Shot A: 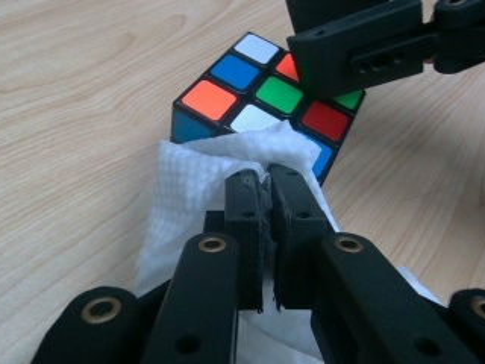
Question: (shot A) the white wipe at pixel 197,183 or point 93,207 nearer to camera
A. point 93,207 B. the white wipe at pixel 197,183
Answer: B.

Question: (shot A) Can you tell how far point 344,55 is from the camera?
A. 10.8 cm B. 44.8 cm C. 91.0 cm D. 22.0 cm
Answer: A.

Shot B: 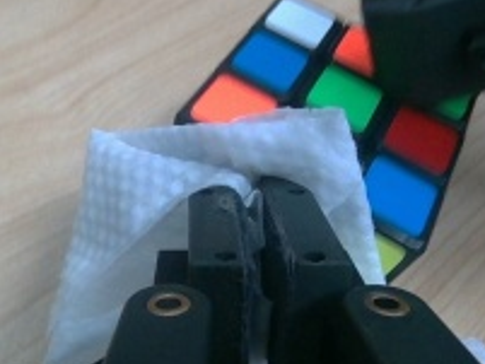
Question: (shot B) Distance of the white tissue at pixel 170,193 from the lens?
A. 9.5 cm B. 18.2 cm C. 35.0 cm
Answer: A.

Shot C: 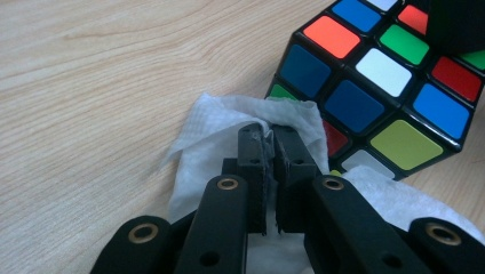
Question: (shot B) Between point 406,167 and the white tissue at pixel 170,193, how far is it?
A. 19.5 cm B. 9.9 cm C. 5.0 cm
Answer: C.

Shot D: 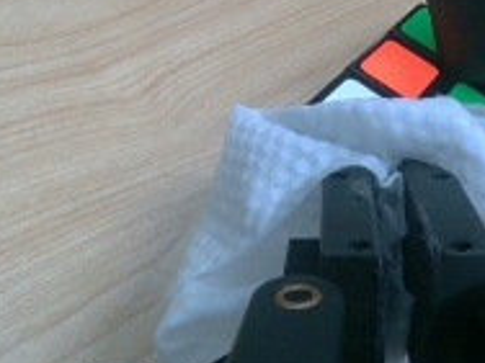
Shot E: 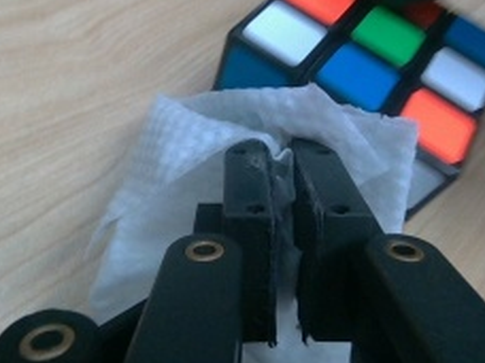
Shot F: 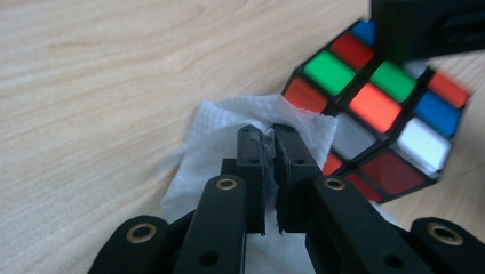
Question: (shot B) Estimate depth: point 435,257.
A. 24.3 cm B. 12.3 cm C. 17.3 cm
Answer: C.

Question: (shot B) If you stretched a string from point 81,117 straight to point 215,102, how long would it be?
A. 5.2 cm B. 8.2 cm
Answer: B.

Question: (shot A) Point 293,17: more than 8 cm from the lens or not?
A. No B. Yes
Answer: B.

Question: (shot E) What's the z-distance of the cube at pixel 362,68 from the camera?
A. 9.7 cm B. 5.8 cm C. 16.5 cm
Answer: A.

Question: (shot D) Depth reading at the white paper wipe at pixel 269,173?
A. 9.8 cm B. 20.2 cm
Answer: A.

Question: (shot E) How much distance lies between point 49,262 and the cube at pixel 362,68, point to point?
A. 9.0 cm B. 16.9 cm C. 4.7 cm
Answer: A.

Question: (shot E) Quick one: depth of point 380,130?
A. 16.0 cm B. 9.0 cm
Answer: B.

